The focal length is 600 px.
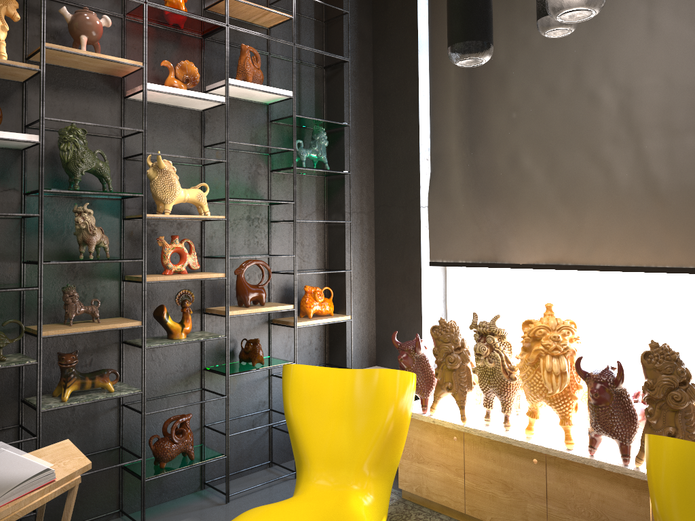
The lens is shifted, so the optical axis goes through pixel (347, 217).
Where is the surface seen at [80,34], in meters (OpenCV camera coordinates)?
(-1.33, -0.91, 2.99)

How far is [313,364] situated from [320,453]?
4.92 ft

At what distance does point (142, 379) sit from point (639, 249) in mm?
2627

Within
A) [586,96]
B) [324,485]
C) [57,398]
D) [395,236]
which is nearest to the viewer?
[324,485]

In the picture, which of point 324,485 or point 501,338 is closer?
point 324,485

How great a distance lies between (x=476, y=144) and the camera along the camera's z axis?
149 inches

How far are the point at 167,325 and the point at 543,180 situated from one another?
2256 millimetres

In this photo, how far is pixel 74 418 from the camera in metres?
3.09

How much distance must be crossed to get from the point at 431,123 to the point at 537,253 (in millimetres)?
1159

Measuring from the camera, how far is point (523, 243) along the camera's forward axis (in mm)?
3528

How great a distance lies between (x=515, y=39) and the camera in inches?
142

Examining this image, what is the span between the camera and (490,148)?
3697mm

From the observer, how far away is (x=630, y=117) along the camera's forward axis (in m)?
3.12

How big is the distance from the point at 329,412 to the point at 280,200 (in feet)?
4.67

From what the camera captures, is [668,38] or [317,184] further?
[317,184]

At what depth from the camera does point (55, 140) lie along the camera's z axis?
3072 mm

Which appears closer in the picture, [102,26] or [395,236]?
[102,26]

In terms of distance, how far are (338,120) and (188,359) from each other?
1.92 metres

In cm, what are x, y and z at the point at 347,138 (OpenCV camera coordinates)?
(0, -56, 426)

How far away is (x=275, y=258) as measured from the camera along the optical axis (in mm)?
4017

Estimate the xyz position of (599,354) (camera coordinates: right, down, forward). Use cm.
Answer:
(147, 80, 349)

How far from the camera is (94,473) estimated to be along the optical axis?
2885mm

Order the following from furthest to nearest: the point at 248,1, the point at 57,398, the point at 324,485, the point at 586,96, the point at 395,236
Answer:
the point at 395,236 > the point at 248,1 > the point at 586,96 > the point at 57,398 > the point at 324,485
